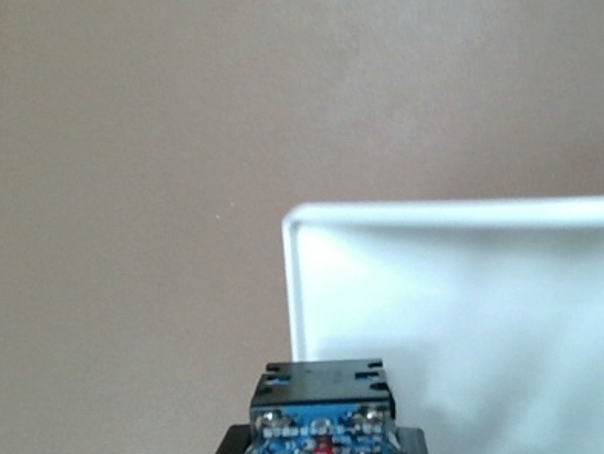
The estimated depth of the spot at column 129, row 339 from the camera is 37.6 cm.
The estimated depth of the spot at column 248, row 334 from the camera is 35.9 cm.
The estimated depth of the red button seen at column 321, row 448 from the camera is 13.6 cm.
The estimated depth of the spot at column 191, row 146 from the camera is 35.5 cm.
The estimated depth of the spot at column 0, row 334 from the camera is 39.7 cm.
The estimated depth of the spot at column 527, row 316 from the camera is 18.1 cm.
